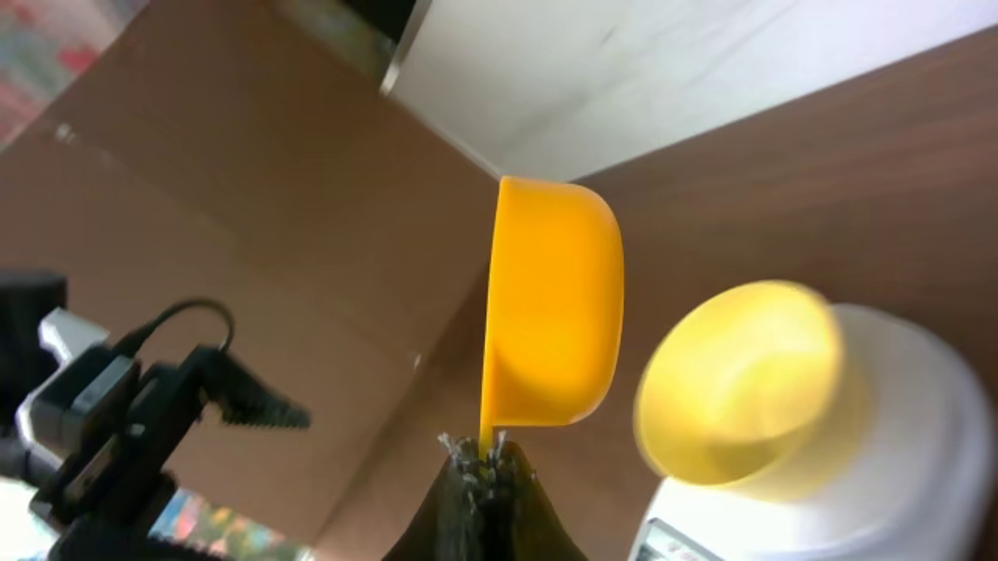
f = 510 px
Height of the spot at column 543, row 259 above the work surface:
10 inches
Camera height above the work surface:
11 inches
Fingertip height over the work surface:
10 inches
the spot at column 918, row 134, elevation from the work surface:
0 inches
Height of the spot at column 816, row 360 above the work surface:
2 inches
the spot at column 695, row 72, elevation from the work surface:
3 inches
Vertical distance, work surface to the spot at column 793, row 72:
1 inch
